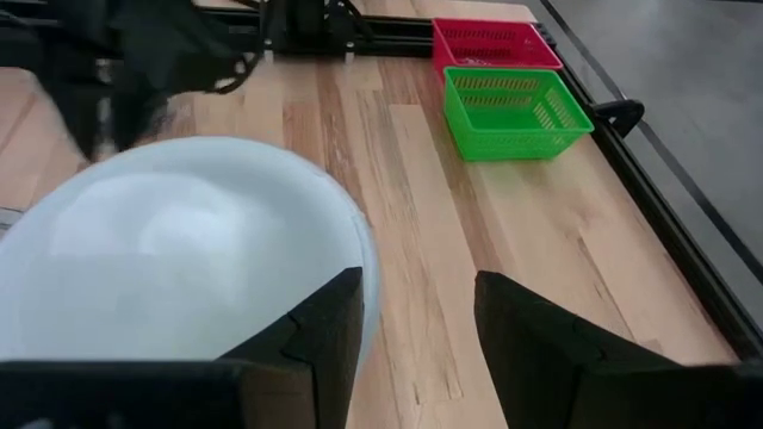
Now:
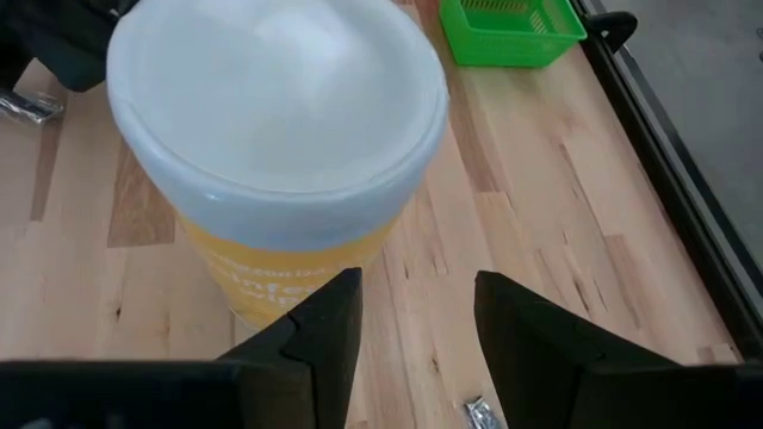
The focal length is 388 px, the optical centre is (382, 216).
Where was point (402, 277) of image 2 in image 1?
[411, 399]
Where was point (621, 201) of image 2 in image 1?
[651, 299]
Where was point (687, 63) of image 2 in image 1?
[704, 126]
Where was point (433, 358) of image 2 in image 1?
out of view
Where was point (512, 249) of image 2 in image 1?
hidden
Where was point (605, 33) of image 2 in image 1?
[612, 120]
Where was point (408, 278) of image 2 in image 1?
[417, 400]
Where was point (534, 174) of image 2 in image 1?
[551, 272]
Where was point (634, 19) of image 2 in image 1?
[641, 105]
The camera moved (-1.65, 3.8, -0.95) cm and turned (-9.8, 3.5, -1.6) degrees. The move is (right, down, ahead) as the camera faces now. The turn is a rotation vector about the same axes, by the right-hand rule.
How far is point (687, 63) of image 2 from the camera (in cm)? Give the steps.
In image 1: (704, 126)
Lens distortion: small
With the camera's turn undone = (704, 126) rotated by (9.8, -3.5, 1.6) degrees = (685, 68)
Disparity in y = 68 − 63 = 5 px, too small to triangulate
Depth by eye ≈ 216.8 cm
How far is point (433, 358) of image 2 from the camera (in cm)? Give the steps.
In image 1: out of view, so can't triangulate
Depth by eye ≈ 30.2 cm
